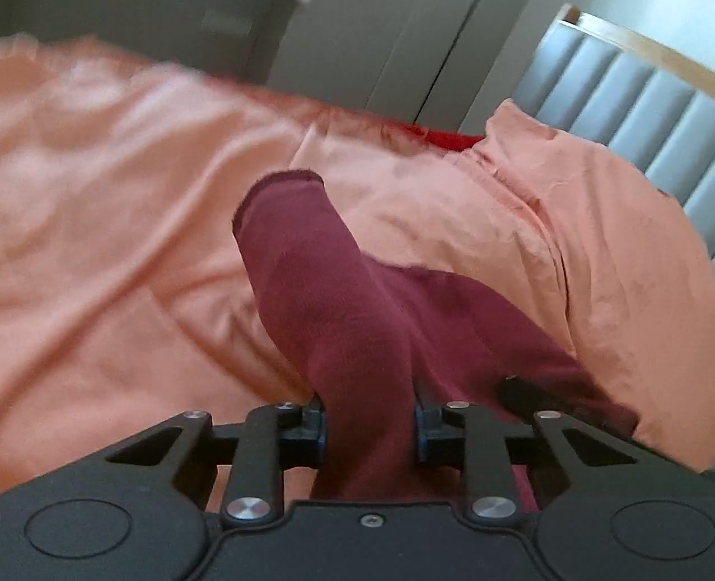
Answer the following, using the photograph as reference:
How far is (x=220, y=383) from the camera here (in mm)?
222

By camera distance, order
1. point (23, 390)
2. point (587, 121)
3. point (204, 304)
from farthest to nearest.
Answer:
point (587, 121), point (204, 304), point (23, 390)

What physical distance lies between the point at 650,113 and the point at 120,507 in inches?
54.74

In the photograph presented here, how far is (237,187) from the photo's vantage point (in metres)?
0.397

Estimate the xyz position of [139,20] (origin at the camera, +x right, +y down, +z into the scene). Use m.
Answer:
(-1.073, -1.298, 1.520)

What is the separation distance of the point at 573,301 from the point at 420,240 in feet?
0.688

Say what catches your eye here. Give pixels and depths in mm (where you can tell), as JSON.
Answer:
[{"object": "orange pillow", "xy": [592, 215], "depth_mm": 599}, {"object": "dark red garment", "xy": [334, 293]}, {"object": "grey padded headboard", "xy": [704, 125], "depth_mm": 800}, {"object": "orange duvet", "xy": [60, 237], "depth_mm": 258}]

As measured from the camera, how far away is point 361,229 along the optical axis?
0.407m

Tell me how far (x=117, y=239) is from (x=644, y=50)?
1.483 metres

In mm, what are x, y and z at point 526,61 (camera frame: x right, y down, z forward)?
(780, -1078, 1641)

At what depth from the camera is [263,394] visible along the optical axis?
23.2cm

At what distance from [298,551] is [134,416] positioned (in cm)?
16.6

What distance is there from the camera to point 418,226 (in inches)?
16.95

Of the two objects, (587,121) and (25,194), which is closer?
(25,194)

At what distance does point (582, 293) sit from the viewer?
18.76 inches

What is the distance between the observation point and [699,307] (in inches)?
19.27

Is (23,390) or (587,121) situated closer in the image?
(23,390)

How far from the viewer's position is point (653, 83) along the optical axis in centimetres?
92.6
